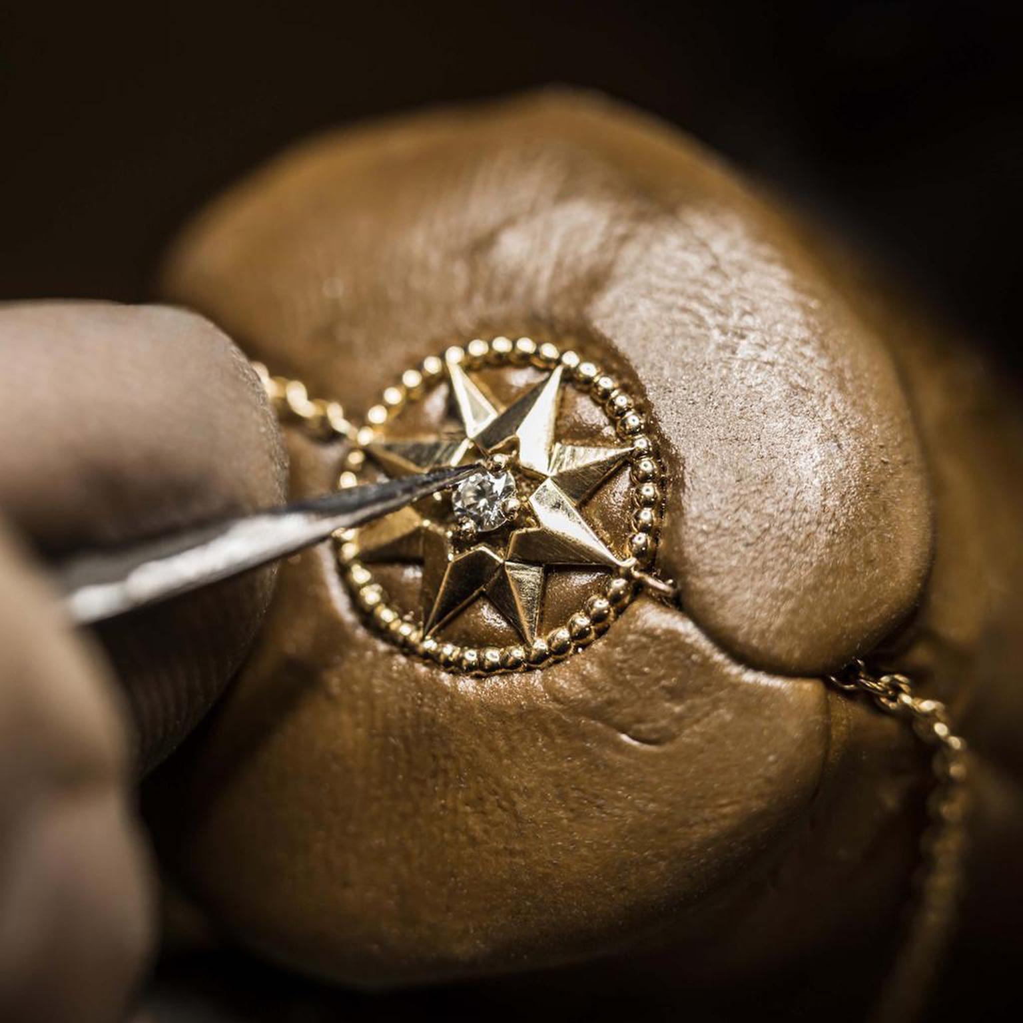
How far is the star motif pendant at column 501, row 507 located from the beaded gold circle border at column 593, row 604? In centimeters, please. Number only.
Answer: 0.4
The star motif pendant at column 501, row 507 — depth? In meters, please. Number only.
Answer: 0.056
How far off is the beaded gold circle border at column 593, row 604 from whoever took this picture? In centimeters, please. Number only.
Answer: 5.6
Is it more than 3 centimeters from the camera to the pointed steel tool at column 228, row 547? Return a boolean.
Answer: true
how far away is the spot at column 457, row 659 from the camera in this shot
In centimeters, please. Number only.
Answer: 5.7
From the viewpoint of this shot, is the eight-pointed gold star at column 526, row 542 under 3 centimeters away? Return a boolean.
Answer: false
